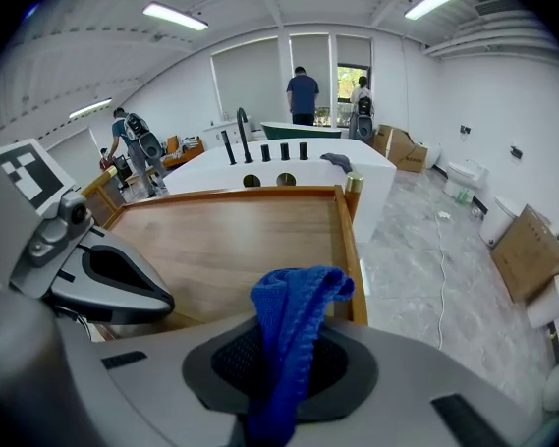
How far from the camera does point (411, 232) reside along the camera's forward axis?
1023 mm

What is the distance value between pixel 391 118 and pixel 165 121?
5.589m

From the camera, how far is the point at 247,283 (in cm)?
14.9

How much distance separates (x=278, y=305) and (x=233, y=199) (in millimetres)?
238

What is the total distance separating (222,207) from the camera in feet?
0.873

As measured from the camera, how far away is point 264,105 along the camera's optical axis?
120.85 inches

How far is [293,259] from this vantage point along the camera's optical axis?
0.163 m

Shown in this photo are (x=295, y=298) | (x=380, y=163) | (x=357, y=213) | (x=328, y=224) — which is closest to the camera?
(x=295, y=298)

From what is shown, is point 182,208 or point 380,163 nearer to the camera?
point 182,208

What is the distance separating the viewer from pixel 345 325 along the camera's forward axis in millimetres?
67

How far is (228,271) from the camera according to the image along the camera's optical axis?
0.534ft

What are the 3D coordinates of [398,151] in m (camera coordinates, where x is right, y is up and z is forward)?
(1.959, 1.250, 2.003)

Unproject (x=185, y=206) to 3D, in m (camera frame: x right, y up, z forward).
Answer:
(-0.202, 0.039, 0.293)

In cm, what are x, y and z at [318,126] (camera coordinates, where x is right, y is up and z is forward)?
(92.8, 237.7, 327.6)

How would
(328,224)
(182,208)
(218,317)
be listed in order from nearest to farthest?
(218,317) < (328,224) < (182,208)

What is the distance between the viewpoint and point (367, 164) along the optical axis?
2.243 ft

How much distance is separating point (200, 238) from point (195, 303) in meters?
0.103

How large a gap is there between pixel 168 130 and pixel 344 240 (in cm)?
525.2

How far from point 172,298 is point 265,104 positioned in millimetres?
4101

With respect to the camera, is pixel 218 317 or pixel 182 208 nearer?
pixel 218 317

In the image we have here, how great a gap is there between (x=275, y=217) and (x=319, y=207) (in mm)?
70

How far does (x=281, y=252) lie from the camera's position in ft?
0.568

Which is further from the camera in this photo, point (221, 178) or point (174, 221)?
point (221, 178)
